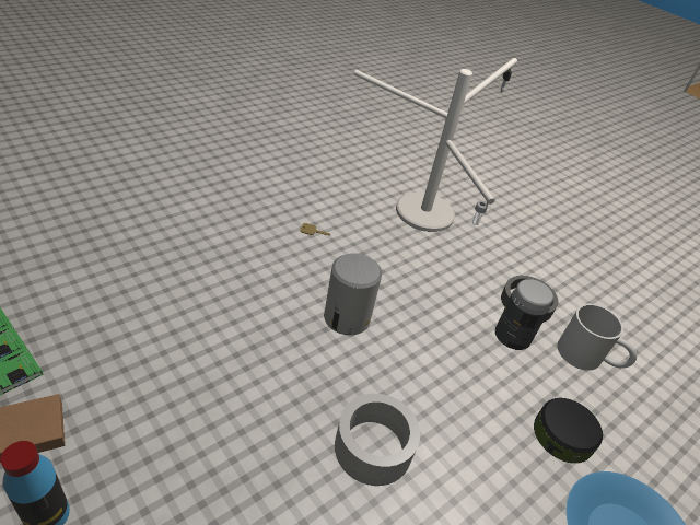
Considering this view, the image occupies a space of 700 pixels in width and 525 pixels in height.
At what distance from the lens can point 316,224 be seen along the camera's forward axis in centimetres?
105.9

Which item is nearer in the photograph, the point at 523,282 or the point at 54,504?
the point at 54,504

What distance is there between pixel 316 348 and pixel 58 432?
35.0cm

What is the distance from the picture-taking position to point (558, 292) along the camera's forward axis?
101.6cm

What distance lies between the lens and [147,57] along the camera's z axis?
1.476m

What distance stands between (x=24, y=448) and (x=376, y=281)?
0.467 metres

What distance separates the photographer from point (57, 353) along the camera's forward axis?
76.8cm

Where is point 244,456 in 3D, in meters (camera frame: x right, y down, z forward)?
(-0.130, 0.240, 0.697)

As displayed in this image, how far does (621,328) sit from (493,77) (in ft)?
1.593

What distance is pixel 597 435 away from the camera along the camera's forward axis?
75.5 centimetres

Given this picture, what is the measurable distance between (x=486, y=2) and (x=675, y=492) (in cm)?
206.5

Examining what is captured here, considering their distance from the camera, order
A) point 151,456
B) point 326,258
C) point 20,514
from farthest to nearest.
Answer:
point 326,258 > point 151,456 > point 20,514

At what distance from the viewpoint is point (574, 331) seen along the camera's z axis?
2.840 feet

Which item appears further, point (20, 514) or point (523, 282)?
point (523, 282)

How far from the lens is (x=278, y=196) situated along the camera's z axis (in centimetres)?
110.8

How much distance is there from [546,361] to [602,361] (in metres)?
0.086

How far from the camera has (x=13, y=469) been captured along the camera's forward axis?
519mm

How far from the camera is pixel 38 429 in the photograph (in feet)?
2.176

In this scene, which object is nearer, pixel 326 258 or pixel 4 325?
pixel 4 325

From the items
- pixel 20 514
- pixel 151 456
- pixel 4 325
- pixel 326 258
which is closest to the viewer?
pixel 20 514

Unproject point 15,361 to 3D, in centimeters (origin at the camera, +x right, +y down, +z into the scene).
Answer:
(-43.8, 13.0, 73.9)

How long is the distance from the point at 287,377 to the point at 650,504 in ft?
1.630

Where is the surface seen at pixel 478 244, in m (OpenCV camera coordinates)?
(0.248, -0.035, 1.087)
